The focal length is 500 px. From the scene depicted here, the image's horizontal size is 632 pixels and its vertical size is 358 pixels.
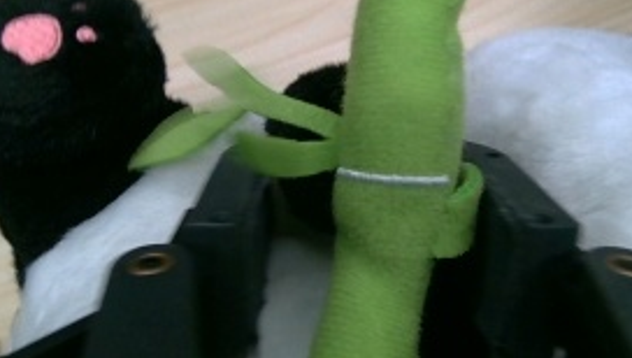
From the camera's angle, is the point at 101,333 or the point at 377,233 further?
the point at 377,233

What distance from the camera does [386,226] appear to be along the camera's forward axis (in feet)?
0.257

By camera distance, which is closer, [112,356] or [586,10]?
[112,356]

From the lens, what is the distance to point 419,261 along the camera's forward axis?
0.080 meters

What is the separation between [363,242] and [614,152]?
0.153ft

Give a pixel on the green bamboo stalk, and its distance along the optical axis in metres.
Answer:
(396, 147), 0.076 metres

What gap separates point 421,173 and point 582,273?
26 mm

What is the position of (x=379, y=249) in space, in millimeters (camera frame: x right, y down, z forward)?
(10, 11, 79)

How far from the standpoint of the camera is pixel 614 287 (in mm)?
64

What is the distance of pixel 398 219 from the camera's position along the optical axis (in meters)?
0.078

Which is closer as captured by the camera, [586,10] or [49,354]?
[49,354]

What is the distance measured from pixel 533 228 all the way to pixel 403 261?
20 mm

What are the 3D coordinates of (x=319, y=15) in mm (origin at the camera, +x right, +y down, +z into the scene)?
(2, -78, 235)

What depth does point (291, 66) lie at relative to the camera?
8.84 inches

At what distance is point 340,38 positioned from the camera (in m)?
0.229

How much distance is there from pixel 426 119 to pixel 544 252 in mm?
26

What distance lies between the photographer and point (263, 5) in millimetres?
240

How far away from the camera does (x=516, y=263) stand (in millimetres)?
74
